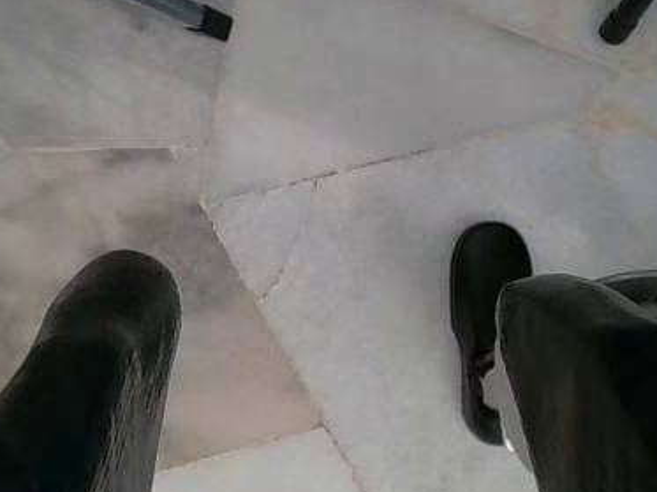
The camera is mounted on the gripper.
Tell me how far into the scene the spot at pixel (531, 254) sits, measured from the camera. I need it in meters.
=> 0.635 meters
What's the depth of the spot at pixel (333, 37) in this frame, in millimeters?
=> 638 millimeters
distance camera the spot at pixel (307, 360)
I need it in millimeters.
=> 655 millimeters
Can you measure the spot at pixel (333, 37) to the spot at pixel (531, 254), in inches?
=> 10.1 inches
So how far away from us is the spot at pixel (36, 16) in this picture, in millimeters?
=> 662 millimeters
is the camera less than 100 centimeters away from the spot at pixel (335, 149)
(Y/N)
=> Y
